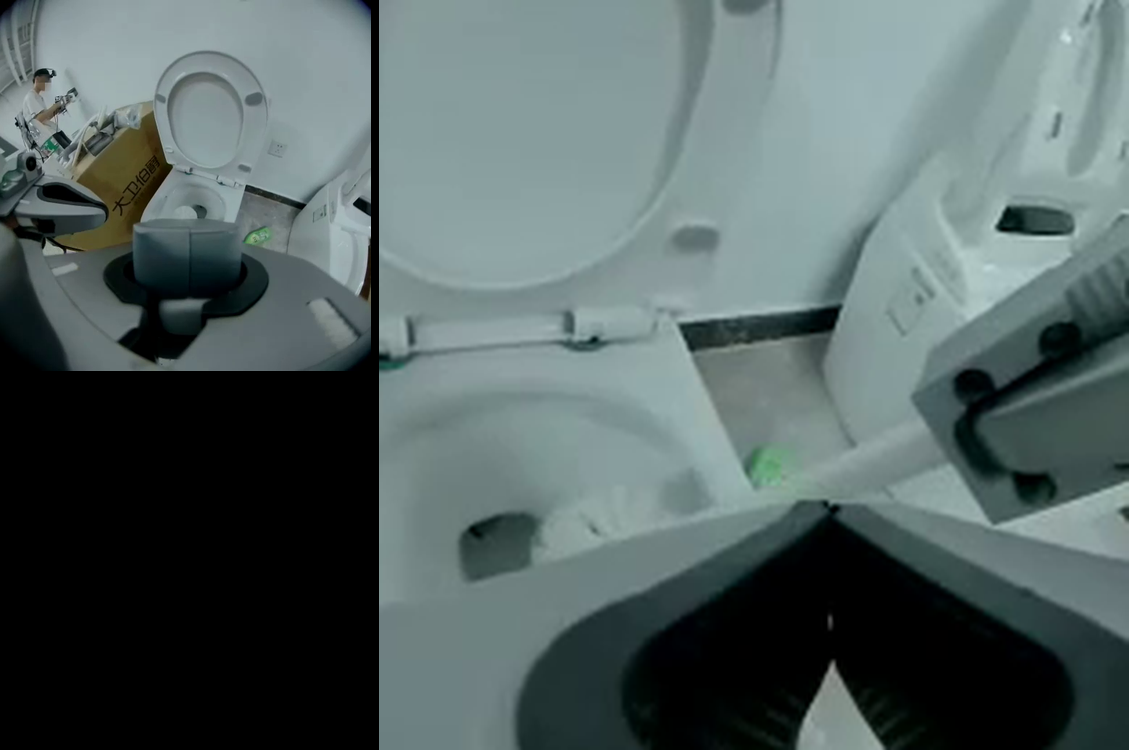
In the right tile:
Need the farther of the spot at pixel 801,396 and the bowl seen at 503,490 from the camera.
spot at pixel 801,396
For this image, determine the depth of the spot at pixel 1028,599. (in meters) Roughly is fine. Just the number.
0.07
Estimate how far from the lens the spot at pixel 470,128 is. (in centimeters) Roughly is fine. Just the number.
31
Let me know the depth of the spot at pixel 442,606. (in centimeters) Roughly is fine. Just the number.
8
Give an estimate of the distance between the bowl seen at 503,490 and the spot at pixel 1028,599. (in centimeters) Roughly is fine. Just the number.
55
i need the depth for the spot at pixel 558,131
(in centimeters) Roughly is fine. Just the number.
34
